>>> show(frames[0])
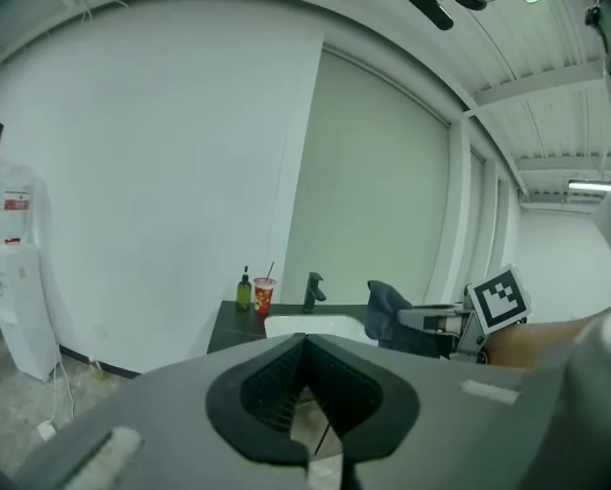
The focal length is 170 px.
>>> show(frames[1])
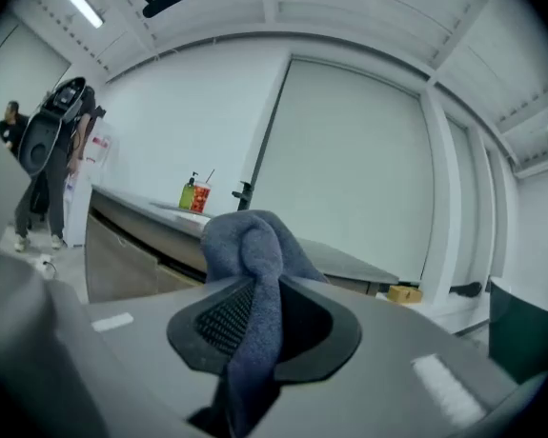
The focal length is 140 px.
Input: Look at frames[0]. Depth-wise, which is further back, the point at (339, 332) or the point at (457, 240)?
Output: point at (457, 240)
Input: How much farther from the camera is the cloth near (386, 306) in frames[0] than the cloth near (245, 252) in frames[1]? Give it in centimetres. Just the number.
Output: 15.0
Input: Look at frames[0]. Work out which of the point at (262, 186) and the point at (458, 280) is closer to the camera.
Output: point at (262, 186)
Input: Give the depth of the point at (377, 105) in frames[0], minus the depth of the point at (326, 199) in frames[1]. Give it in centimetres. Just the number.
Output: 14.8
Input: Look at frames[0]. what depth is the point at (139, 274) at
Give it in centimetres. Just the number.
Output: 63.8
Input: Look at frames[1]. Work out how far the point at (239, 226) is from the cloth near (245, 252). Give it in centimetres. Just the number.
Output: 2.3
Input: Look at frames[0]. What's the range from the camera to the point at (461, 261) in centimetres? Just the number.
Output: 168.6
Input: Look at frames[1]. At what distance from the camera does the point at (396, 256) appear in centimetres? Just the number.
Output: 86.2
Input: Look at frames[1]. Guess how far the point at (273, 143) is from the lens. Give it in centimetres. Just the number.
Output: 98.2
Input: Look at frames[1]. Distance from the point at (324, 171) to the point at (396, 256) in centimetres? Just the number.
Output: 82.3
